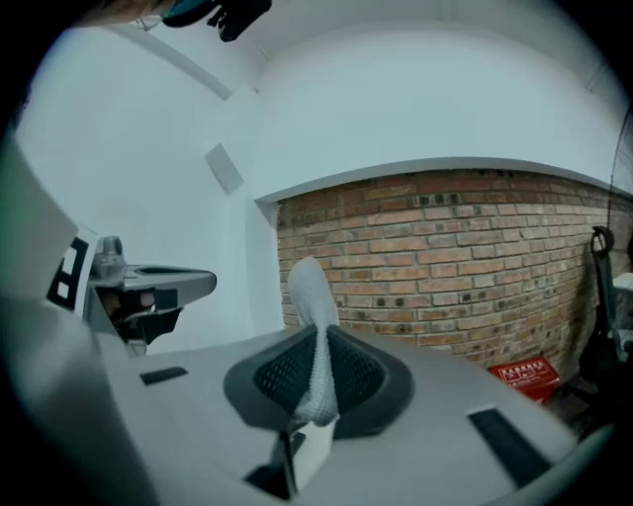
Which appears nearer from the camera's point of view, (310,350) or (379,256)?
(310,350)

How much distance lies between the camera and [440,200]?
0.509 meters

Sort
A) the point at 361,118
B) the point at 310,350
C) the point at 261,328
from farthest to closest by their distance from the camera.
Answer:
the point at 261,328 → the point at 361,118 → the point at 310,350

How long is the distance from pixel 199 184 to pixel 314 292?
0.779 metres

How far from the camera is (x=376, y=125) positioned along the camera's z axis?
456 mm

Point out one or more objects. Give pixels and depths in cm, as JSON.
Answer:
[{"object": "cloth", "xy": [314, 306], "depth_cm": 11.8}]

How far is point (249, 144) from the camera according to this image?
64.4cm

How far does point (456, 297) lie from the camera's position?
0.475 metres

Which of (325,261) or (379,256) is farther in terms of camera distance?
(325,261)

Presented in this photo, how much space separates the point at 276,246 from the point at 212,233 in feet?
1.087

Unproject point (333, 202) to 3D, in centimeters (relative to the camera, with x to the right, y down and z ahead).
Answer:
(5.3, -24.2, 68.4)

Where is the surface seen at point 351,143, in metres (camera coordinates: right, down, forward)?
(0.112, -0.421, 0.495)

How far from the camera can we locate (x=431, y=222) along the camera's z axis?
0.525m

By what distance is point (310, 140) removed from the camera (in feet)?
1.829

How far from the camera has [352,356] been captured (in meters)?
0.072

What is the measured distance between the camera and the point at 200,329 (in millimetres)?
490

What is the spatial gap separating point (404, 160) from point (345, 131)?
261 mm

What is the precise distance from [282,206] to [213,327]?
2.316ft
